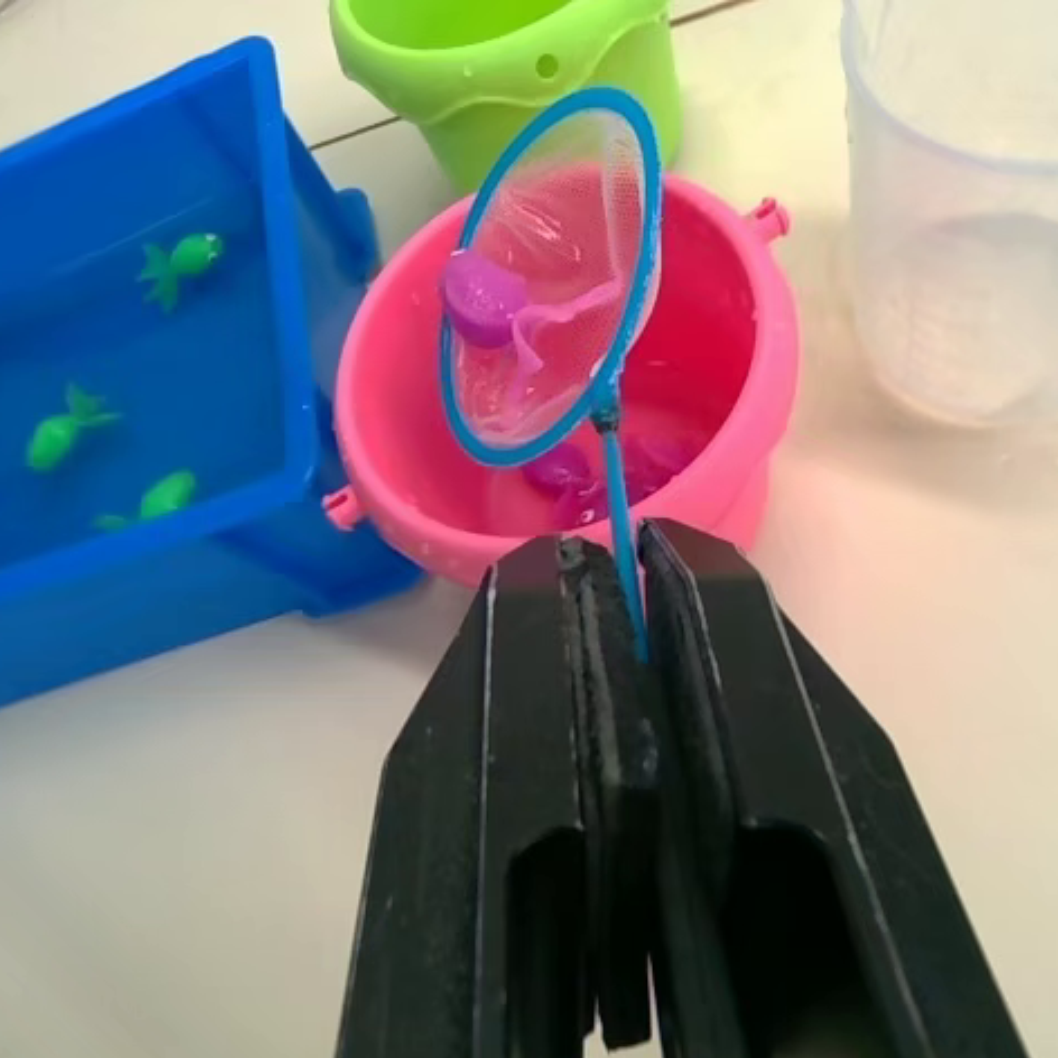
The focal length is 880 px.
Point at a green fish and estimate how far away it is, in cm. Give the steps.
Position in the image: (57, 435)
Edge pixels: (40, 470), (97, 397)
Apparent size = sqrt((97 - 40)^2 + (470 - 397)^2) = 93 px
Actual size ≈ 3.6 cm
Distance = focal length * actual size / apparent size = 880 * 3.6 / 93 = 34.1 cm
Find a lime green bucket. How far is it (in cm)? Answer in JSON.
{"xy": [465, 68], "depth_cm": 24.5}
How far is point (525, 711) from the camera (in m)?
0.063
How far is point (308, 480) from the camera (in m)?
0.216
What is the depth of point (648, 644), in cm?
7.8
